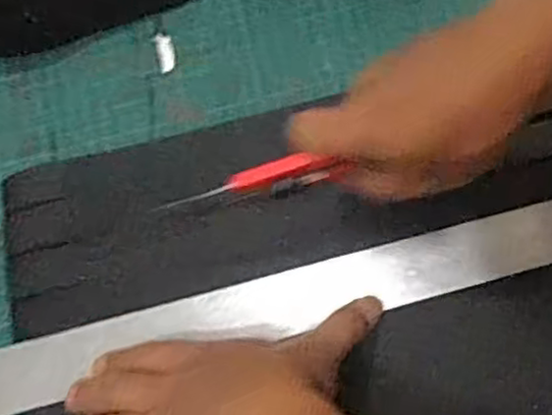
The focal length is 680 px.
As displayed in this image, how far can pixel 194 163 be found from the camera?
17.55 inches

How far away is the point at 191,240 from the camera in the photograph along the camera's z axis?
436mm

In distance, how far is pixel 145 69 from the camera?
48.6cm

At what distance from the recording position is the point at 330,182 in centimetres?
37.2

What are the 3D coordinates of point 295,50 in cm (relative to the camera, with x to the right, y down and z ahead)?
(1.4, -10.7, 46.6)

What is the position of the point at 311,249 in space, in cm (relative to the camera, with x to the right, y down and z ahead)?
(2.4, 2.5, 42.7)

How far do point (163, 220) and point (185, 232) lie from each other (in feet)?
0.05

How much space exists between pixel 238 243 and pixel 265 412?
14.3 centimetres

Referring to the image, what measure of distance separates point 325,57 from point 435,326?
0.19 meters

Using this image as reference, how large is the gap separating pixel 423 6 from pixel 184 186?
20.2cm

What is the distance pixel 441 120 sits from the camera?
0.30 metres

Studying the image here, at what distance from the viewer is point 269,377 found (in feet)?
1.06

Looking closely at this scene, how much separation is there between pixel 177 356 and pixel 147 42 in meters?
0.22

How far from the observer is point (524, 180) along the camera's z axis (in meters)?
0.41

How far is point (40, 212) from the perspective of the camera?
45.3cm

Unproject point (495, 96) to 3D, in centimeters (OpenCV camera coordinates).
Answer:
(9.8, -4.9, 29.0)

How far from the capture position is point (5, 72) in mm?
501
